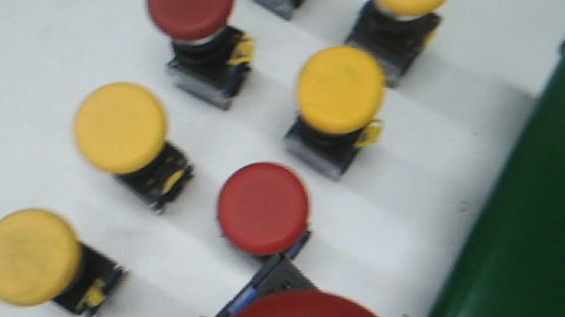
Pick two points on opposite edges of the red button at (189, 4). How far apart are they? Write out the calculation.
Real size ≈ 3.6 cm
Endpoints: (148, 4), (232, 4)
Size in pixels = 232 − 148 = 84 px
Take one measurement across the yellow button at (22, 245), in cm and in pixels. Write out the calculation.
Real size ≈ 3.7 cm
Endpoints: (4, 217), (56, 295)
Size in pixels = √((56 − 4)² + (295 − 217)²) = 94 px
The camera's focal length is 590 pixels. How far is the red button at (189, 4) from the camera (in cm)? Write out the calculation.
Depth = focal length × real size / size in pixels = 590 × 3.6 / 84 = 25.3 cm
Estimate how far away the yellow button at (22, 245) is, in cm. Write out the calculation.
Depth = focal length × real size / size in pixels = 590 × 3.7 / 94 = 23.2 cm
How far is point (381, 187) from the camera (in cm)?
31.8
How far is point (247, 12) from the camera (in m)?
0.336
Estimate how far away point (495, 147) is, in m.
0.325
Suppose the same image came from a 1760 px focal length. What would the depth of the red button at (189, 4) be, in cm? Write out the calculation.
Depth = focal length × real size / size in pixels = 1760 × 3.6 / 84 = 75.4 cm
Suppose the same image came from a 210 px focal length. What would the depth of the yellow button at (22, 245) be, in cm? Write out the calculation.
Depth = focal length × real size / size in pixels = 210 × 3.7 / 94 = 8.3 cm
